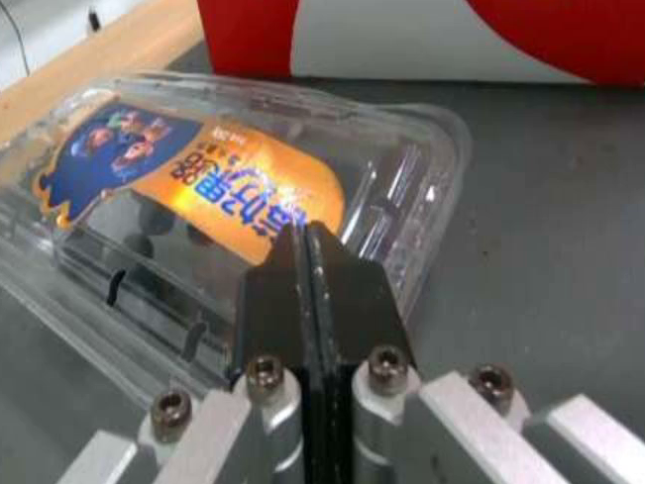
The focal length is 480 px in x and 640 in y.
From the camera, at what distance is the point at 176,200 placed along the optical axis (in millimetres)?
147

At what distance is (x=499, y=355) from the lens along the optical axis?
130mm

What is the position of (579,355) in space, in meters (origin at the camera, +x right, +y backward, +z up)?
(0.061, -0.125, -0.020)

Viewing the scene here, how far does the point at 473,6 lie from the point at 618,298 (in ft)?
0.407

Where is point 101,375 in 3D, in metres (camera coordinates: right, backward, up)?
(-0.083, -0.173, -0.038)

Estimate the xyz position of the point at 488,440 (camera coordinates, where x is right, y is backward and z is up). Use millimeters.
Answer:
(24, -75, -22)

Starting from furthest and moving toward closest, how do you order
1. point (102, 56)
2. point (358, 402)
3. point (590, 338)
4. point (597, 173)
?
point (102, 56)
point (597, 173)
point (590, 338)
point (358, 402)

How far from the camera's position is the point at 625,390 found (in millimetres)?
117

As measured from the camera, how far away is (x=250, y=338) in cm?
10.5

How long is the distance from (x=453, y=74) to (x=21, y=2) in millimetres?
2460

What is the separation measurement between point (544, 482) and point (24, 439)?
0.151 meters

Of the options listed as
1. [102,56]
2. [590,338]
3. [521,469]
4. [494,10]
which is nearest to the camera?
[521,469]

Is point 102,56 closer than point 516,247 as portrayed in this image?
No

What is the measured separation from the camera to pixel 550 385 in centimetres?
12.2

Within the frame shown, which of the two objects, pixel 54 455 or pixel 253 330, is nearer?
pixel 253 330

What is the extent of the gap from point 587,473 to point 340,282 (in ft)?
0.193

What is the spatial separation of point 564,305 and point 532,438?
0.062m

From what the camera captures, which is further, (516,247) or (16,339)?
(16,339)

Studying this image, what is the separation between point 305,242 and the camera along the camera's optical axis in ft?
0.447

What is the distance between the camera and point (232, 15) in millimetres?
297

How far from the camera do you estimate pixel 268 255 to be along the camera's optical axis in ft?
0.421

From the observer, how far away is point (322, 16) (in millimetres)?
263

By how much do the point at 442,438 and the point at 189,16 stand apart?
421mm
